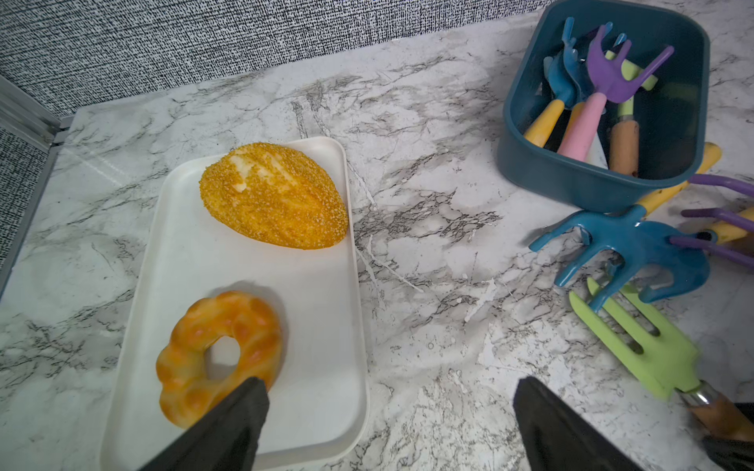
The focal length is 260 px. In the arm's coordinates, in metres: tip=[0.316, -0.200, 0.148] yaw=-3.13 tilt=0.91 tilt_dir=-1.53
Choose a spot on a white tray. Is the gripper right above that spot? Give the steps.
White tray: pixel (318, 327)
Where the gripper would land: (392, 380)
Gap right in the picture ~ -0.067 m
Gap up in the picture ~ 0.041 m
Picture right, in the arm's axes = (cos(yaw), sin(yaw)) = (cos(-3.13), sin(-3.13)) = (-1.000, -0.012)
Picture up, in the arm's axes = (-sin(yaw), cos(yaw)) = (0.012, -1.000)
Move = gap right * picture right + gap up * picture up = -0.067 * (-1.000, -0.012) + 0.041 * (0.012, -1.000) = (0.067, -0.040) m
Goal = tip + move = (0.316, -0.200) + (0.067, -0.040) = (0.383, -0.240) m
Length of the move = sqrt(0.067**2 + (-0.040)**2) = 0.078 m
Lined up (within 0.02 m)? 0.078 >= 0.02, so no
